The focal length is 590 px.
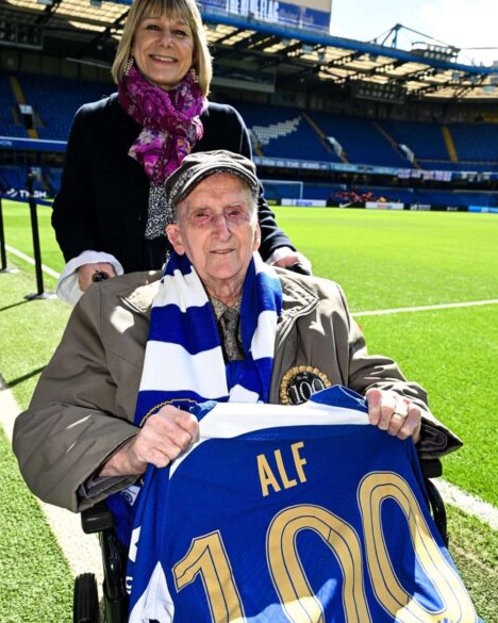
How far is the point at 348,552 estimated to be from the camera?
4.24 ft

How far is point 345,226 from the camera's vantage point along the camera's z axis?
20504 mm

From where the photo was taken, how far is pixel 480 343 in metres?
5.47

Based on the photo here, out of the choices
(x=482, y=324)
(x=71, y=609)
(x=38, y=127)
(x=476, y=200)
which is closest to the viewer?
(x=71, y=609)

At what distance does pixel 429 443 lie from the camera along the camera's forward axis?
1529 mm

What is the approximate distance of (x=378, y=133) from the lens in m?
48.5

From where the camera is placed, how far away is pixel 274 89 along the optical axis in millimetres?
42535

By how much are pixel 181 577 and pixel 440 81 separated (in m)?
50.6

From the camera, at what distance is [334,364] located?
1.71 m

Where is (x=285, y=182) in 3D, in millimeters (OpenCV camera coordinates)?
(2506, -8779, 40552)

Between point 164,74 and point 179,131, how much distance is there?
22 centimetres

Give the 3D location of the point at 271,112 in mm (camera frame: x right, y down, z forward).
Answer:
(1696, -14756, 44251)

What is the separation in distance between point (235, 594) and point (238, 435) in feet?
1.10

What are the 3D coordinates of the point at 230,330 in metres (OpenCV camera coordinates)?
(-0.06, 0.06, 1.81)

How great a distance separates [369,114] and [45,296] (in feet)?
156

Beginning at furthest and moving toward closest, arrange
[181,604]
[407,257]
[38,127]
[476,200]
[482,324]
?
[476,200], [38,127], [407,257], [482,324], [181,604]

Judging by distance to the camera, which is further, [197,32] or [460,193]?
[460,193]

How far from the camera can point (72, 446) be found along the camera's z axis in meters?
1.44

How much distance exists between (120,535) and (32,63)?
1609 inches

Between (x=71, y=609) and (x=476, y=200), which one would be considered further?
(x=476, y=200)

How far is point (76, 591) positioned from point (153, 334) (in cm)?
81

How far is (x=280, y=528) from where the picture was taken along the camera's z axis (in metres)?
1.31

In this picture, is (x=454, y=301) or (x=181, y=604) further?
(x=454, y=301)
